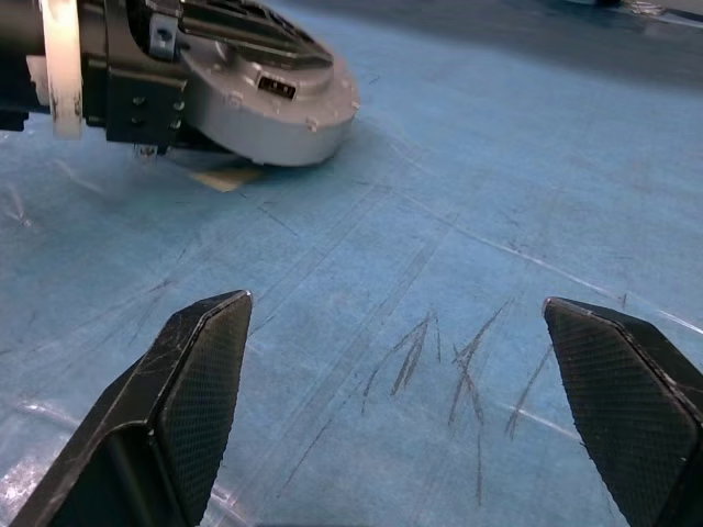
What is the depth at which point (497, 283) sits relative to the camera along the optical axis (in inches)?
7.02

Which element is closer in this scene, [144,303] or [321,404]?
[321,404]

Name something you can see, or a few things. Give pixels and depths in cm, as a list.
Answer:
- housing (275, 93): 19.9 cm
- small tan scrap (229, 175): 22.6 cm

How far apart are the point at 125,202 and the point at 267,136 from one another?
0.251 feet

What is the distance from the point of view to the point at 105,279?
0.172 meters

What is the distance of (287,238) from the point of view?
193 mm

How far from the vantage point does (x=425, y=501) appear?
0.387ft

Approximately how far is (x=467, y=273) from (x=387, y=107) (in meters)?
0.158

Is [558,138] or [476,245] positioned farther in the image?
[558,138]

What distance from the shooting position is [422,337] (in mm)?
157

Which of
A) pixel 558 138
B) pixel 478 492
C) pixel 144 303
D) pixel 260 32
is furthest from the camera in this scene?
pixel 558 138

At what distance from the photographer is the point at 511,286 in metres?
0.178

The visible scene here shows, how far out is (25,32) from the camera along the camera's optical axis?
14.2cm

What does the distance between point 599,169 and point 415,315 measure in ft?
0.533

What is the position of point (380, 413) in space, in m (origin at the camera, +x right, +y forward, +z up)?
(0.011, 0.136, -0.047)

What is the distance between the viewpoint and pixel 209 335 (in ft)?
0.253

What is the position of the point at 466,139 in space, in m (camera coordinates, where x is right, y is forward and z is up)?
(0.074, 0.264, 0.077)
